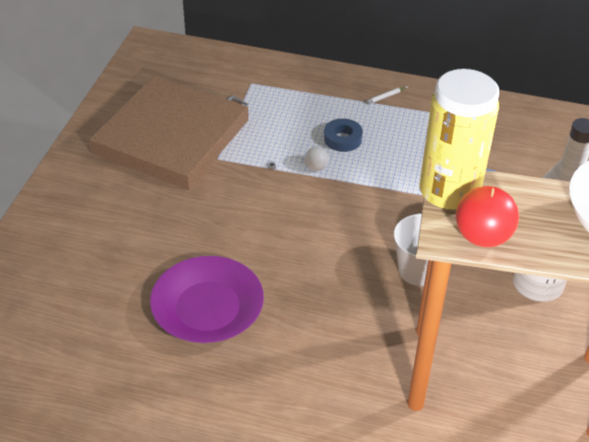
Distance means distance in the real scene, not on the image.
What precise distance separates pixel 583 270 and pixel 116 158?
834 mm

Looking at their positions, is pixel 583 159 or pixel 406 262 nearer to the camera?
pixel 583 159

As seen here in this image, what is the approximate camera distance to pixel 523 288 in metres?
1.415

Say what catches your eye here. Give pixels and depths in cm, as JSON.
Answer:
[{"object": "plate", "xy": [207, 299], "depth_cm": 140.3}, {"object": "jar", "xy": [458, 136], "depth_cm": 102.9}]

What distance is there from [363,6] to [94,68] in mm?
1296

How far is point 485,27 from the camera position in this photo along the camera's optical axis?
6.588 feet

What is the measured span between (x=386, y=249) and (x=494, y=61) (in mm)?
747

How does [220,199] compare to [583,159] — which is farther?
[220,199]

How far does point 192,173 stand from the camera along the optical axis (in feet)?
5.109

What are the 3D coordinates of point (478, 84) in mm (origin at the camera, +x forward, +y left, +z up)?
(1029, -195, 145)

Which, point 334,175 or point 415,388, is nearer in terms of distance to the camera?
point 415,388

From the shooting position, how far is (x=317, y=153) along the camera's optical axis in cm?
157.6

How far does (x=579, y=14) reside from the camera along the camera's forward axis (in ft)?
6.334

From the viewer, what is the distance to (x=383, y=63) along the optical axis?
7.025ft

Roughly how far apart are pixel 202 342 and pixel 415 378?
29.7 cm

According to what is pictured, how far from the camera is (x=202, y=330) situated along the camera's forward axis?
1.364 m

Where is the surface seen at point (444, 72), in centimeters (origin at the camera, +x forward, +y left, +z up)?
(211.3, -32.5, 32.3)

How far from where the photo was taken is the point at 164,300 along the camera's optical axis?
1390mm
